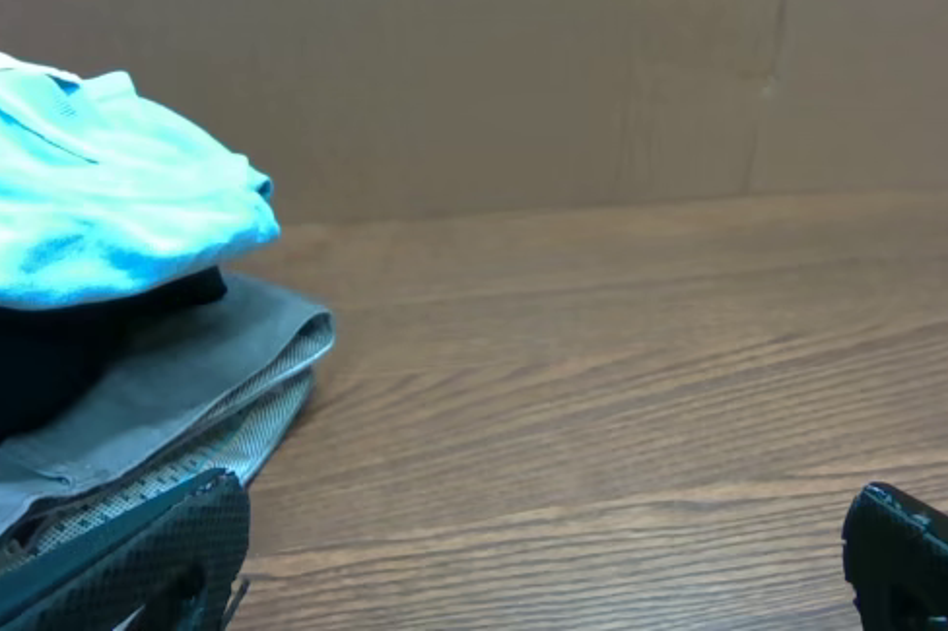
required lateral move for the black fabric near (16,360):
left
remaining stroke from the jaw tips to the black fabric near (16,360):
5 inches
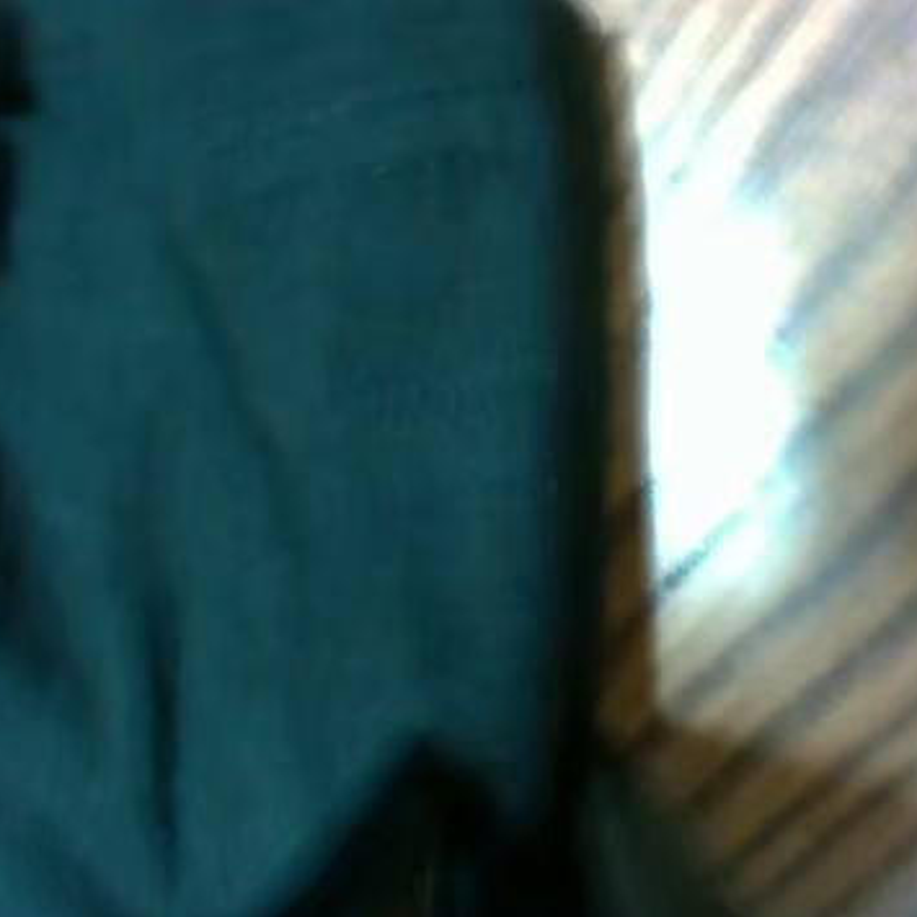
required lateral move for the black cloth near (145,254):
left
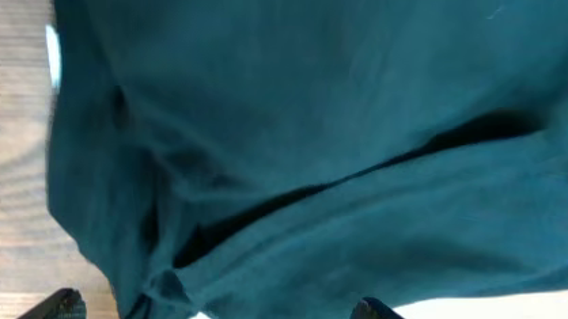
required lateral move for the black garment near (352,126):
right
